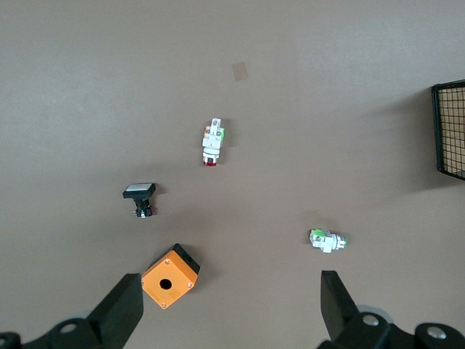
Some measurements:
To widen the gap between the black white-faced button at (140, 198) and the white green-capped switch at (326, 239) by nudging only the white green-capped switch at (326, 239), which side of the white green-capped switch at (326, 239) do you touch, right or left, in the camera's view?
left
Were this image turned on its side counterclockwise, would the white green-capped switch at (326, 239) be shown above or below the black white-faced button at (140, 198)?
above
